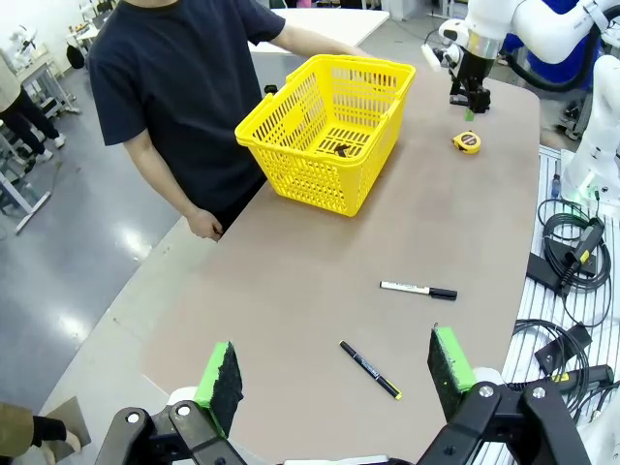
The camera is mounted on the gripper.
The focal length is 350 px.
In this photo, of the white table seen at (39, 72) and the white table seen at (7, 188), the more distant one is the white table seen at (39, 72).
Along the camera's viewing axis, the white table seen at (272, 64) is 1.415 m out.
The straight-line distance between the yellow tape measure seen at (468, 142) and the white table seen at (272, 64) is 1.002 m.
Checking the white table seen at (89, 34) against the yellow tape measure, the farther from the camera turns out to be the white table.
